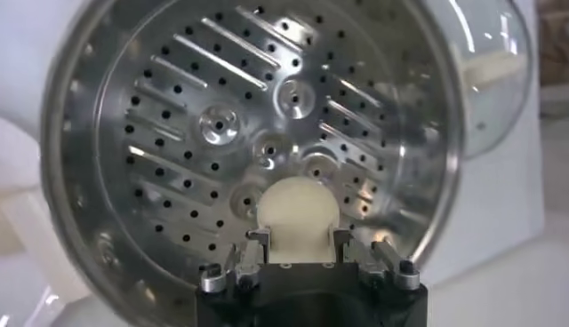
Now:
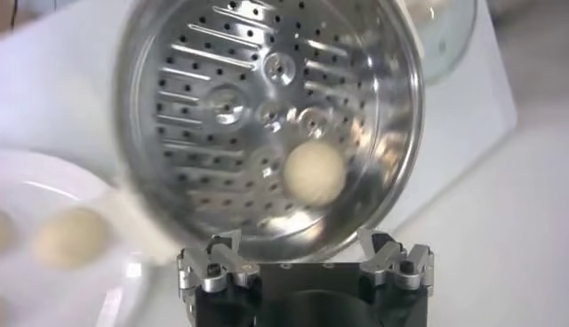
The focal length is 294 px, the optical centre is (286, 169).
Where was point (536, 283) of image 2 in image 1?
out of view
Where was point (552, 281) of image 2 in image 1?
out of view
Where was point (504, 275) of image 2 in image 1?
out of view
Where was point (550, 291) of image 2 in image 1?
out of view
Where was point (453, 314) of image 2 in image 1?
out of view
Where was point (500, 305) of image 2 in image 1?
out of view
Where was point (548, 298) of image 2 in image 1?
out of view
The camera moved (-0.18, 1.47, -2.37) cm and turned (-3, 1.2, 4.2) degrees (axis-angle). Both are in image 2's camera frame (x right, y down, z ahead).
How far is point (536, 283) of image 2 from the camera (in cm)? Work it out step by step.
Same point in image 1: out of view, so can't triangulate
Depth by eye ≈ 44.8 cm
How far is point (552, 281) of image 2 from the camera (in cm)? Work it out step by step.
Same point in image 1: out of view, so can't triangulate
Depth by eye ≈ 44.6 cm
